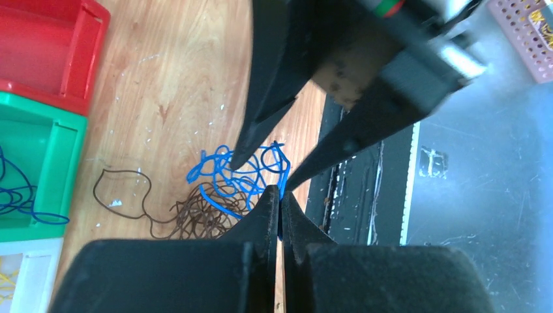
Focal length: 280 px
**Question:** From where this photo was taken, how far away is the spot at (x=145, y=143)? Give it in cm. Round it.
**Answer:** 33 cm.

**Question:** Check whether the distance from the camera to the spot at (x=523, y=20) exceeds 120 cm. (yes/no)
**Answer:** No.

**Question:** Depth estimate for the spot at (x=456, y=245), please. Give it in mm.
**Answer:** 446 mm.

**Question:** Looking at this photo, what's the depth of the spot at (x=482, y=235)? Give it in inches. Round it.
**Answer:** 18 in.

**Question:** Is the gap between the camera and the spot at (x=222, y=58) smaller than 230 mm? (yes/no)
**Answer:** No.

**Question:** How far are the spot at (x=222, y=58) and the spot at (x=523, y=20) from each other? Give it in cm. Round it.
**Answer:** 53 cm.

